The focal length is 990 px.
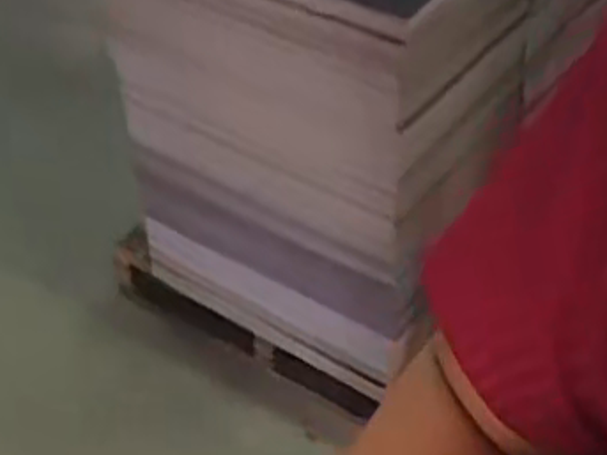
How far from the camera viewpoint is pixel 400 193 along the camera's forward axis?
1269 millimetres

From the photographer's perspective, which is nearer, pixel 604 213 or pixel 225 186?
pixel 604 213

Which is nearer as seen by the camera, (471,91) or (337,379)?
(471,91)

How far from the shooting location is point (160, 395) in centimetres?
179.3

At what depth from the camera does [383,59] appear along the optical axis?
1.209m

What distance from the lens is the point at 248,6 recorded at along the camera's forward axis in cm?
125.3

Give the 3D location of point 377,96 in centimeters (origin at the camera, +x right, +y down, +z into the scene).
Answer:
(9.9, -17.3, 130.4)

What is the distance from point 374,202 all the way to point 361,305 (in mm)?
241

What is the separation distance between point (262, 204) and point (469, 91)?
347mm

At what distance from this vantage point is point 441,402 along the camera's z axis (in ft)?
1.241

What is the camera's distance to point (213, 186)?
61.14 inches

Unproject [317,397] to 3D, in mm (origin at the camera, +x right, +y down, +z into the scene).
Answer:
(25, 292, 1693)

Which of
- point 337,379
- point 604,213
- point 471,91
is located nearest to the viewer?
point 604,213

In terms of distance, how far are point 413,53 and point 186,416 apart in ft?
2.830

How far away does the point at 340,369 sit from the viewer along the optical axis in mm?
1605

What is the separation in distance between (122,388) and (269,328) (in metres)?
0.343

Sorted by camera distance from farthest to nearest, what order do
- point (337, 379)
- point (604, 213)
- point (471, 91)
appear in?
point (337, 379), point (471, 91), point (604, 213)

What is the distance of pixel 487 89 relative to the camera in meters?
1.478

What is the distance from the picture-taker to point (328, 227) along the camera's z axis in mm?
1400

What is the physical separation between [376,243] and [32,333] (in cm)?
80.1

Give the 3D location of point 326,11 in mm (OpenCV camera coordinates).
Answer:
(27, -253, 1155)

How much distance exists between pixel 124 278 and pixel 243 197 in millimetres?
395
